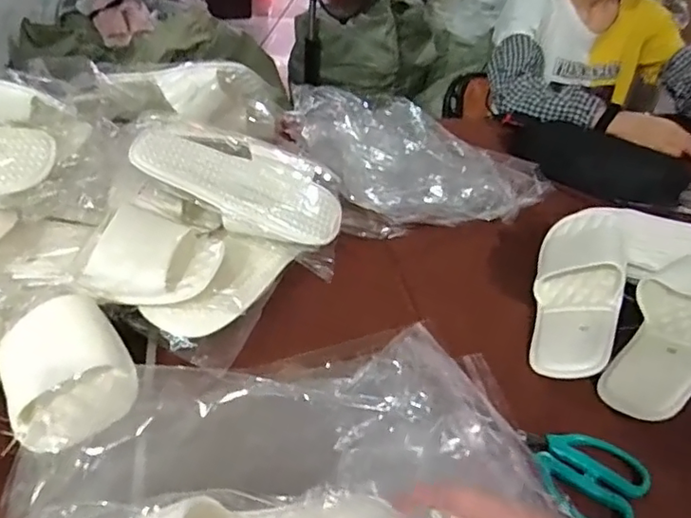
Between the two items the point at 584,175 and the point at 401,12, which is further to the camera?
the point at 401,12

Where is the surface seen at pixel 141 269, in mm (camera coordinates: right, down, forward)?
(-188, 10, 527)

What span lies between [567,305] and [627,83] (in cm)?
94.5

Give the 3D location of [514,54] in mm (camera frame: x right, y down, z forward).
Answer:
(347, -419, 1170)

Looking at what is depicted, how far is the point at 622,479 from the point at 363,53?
6.495ft

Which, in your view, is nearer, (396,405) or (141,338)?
(396,405)

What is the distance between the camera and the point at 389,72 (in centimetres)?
242.7

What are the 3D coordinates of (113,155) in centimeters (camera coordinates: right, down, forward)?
(-24.0, -10.7, 59.1)

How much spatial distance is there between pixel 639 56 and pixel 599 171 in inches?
19.30

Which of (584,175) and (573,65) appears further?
(573,65)

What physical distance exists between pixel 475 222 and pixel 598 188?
0.377 m

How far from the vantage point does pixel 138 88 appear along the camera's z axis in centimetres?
78.5

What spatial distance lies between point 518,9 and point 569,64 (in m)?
0.176

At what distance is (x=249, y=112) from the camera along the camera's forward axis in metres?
0.880

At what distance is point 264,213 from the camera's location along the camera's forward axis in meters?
0.642

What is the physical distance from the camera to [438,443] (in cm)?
47.1

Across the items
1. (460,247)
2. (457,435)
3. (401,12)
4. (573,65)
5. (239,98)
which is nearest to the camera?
(457,435)

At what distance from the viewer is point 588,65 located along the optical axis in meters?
1.291

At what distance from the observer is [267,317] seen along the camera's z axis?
26.91 inches

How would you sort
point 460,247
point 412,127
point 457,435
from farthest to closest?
point 412,127
point 460,247
point 457,435

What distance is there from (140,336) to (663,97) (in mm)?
1288

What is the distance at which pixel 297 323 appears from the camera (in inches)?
27.26

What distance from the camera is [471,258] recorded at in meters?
0.741
